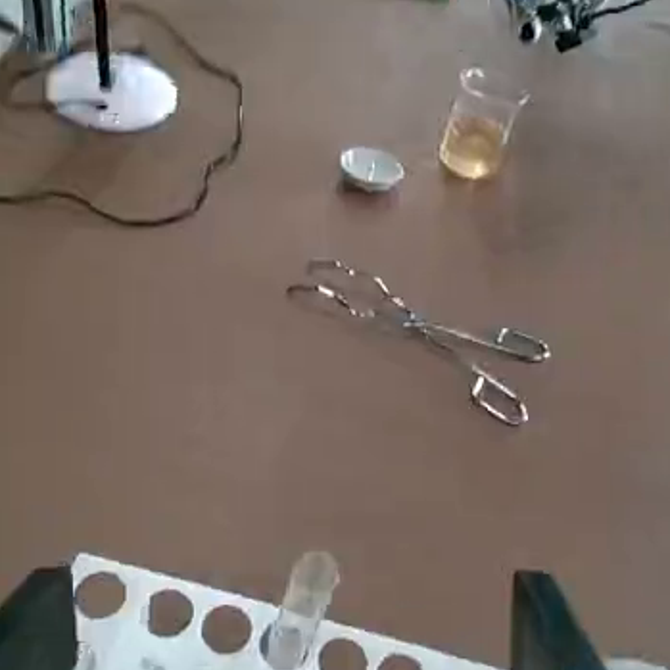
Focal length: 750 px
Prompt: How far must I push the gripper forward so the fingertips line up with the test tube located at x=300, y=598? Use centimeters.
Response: 14.4

